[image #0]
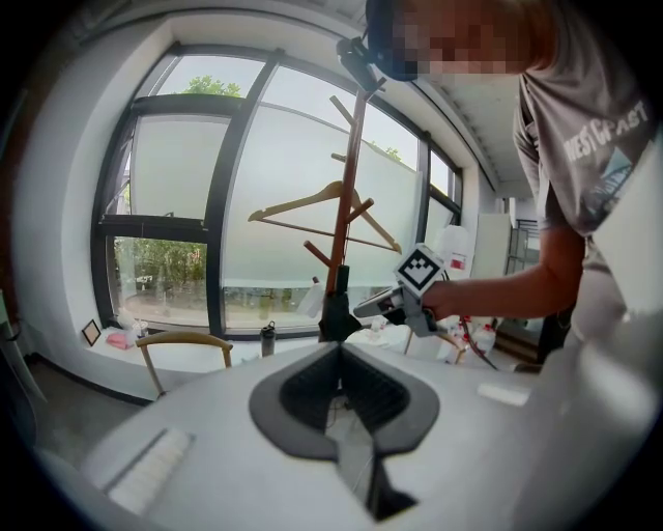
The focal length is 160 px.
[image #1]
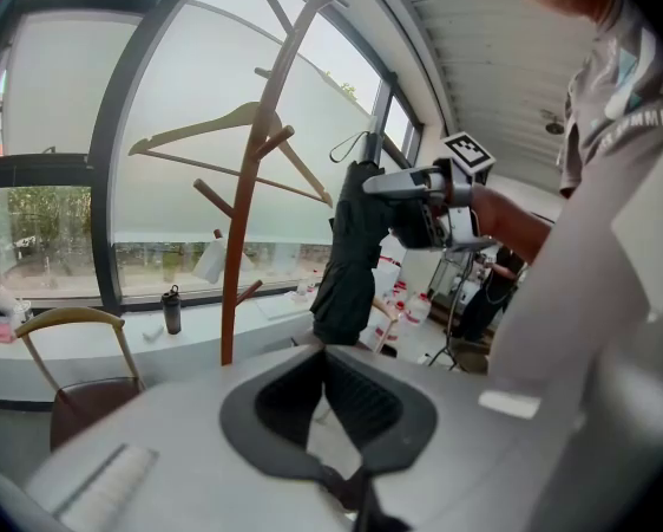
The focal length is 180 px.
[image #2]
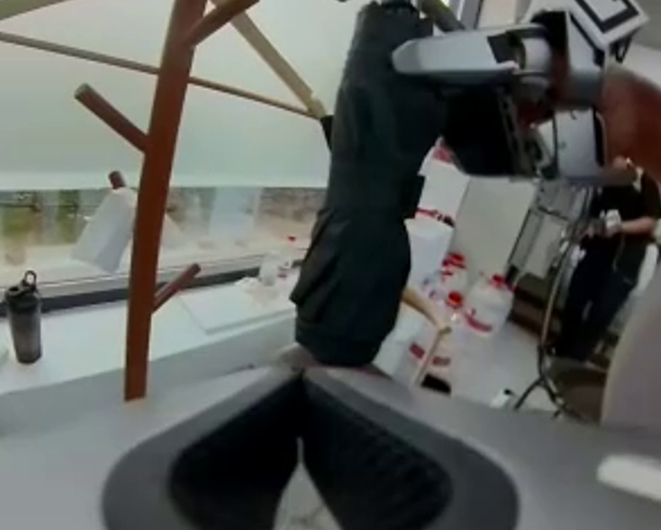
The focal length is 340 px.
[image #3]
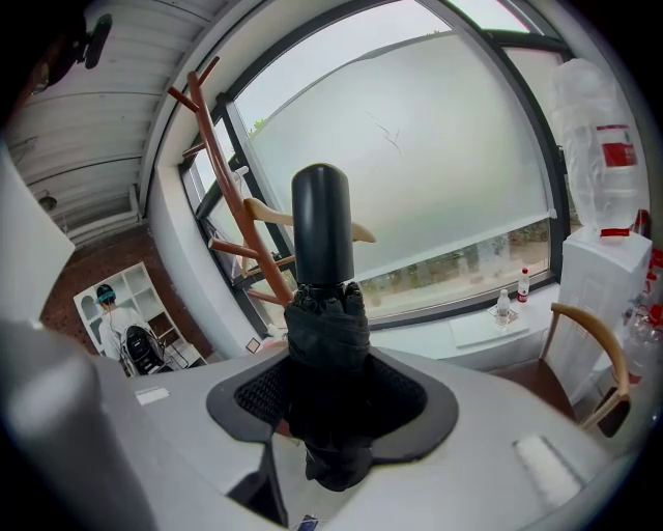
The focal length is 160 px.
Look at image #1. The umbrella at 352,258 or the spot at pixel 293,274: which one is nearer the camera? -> the umbrella at 352,258
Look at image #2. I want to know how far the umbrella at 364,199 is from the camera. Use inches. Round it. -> It's 8 inches away.
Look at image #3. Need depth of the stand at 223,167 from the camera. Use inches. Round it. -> 9 inches or so.
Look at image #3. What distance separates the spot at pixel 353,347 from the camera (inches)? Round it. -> I'd say 3 inches.
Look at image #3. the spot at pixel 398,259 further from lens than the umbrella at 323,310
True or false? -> True.
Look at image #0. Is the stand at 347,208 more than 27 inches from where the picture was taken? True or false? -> False.
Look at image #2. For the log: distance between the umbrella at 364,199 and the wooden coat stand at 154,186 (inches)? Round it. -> It comes to 9 inches.
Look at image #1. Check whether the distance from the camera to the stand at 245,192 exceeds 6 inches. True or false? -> True.
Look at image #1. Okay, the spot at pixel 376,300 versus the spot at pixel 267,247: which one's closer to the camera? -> That would be the spot at pixel 376,300.
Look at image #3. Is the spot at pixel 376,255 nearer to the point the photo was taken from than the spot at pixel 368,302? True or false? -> True.
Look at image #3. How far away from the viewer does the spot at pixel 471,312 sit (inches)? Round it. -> I'd estimate 28 inches.
